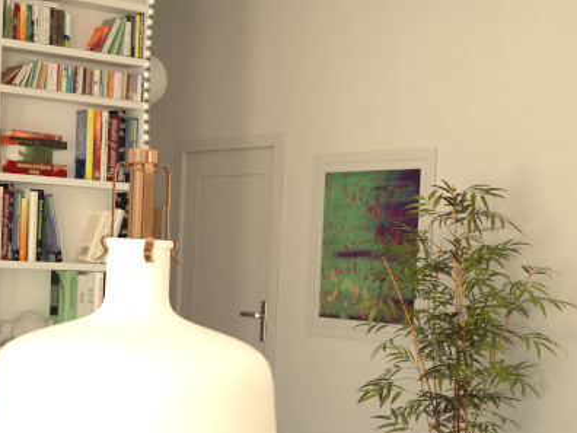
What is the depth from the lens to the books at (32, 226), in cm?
544.6
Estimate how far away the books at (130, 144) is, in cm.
571.8
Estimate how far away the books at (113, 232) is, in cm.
569.9
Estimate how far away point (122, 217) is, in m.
5.68
